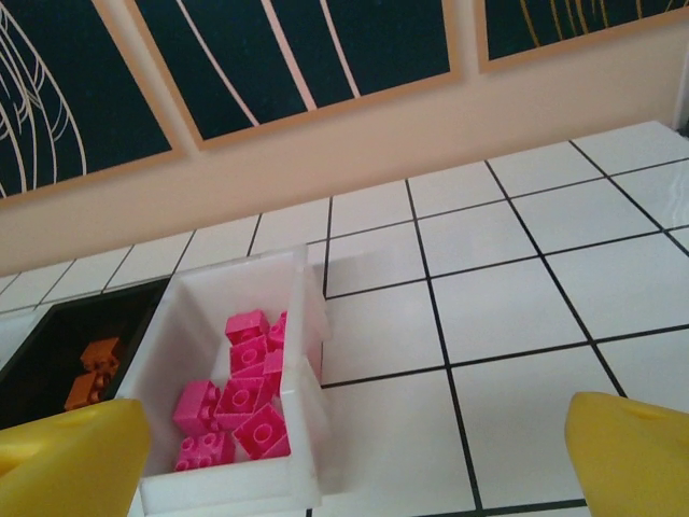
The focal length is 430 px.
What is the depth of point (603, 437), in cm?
8.0
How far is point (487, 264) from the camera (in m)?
0.38
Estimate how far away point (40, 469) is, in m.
0.06
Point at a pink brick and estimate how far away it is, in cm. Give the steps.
Position in the image: (195, 409)
Opposite edges: (196, 381), (196, 434)
Span in the image = 434 - 381 = 53 px
Real span ~ 3.7 cm
Depth = focal length * real span / span in the image = 430 * 3.7 / 53 = 30.0 cm
